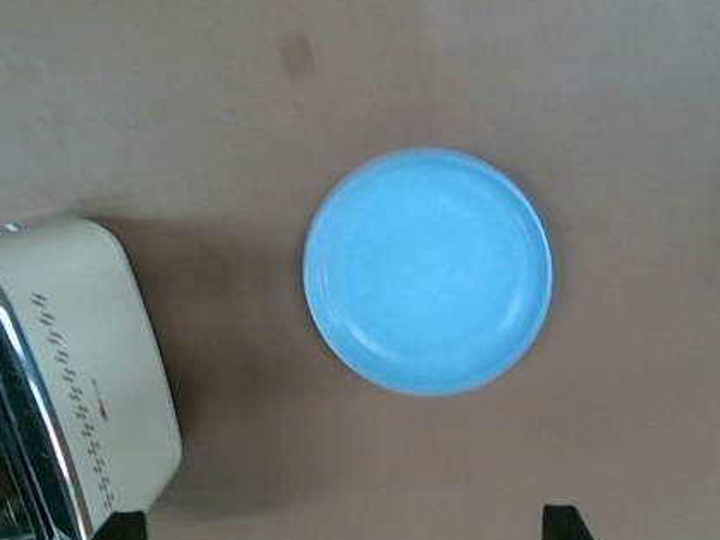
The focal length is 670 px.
To pick up the plate near column 427, row 258, how wide is it across?
Approximately 199mm

How far would I have to move to get from the plate near column 427, row 258 to the toaster near column 6, row 418 in a straight line?
Approximately 318mm

From the camera's point of view, is the plate near column 427, row 258 or the toaster near column 6, row 418 farther away?
The plate

